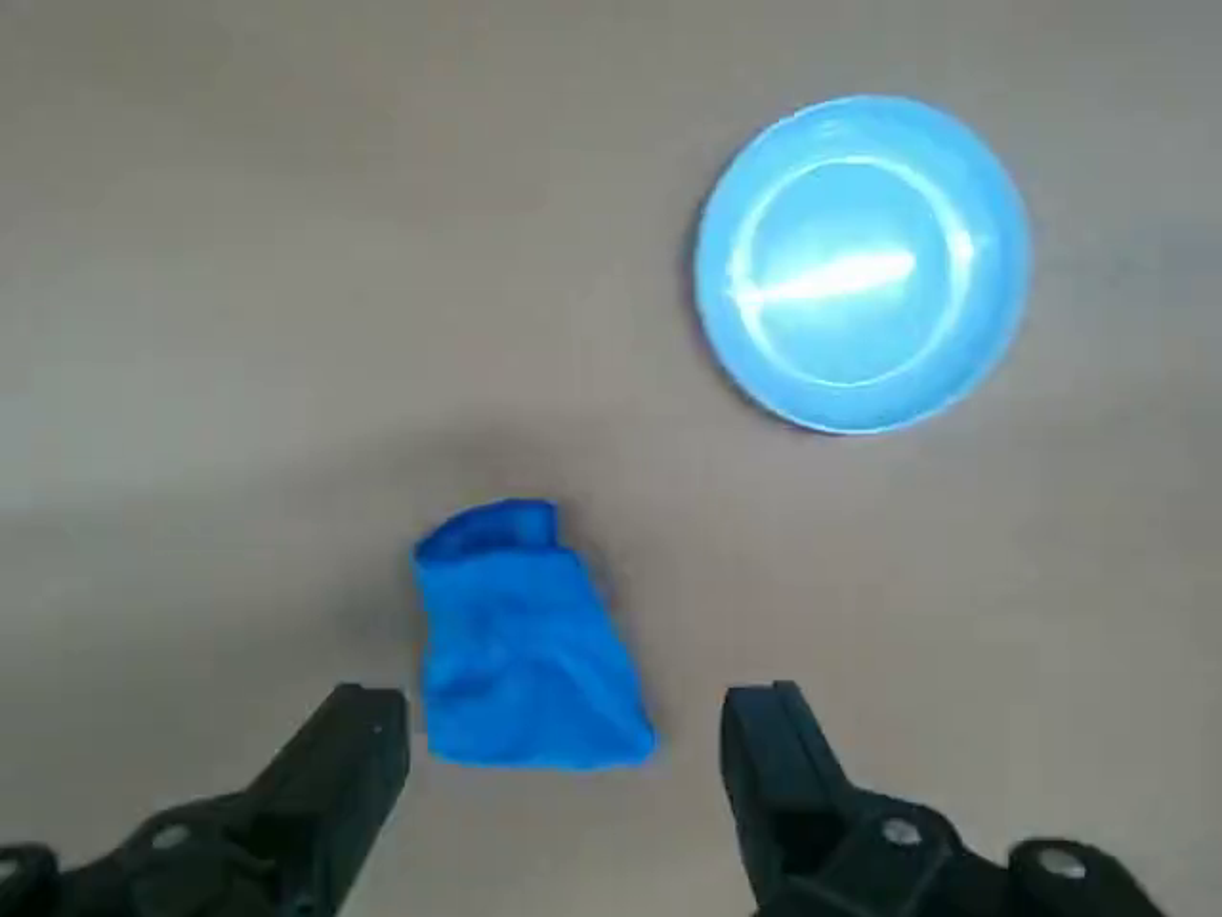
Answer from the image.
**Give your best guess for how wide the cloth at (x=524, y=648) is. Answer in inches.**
The cloth at (x=524, y=648) measures 4.7 inches across.

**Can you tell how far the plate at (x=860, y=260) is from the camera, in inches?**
The plate at (x=860, y=260) sits 18.0 inches from the camera.

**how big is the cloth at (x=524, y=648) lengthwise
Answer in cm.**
From one end to the other, the cloth at (x=524, y=648) is roughly 17.0 centimetres.

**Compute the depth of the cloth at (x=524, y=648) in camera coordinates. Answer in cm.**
The depth of the cloth at (x=524, y=648) is 45.4 centimetres.

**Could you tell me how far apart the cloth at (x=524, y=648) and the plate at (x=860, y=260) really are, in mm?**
Measured point to point, the cloth at (x=524, y=648) and the plate at (x=860, y=260) are 317 millimetres apart.

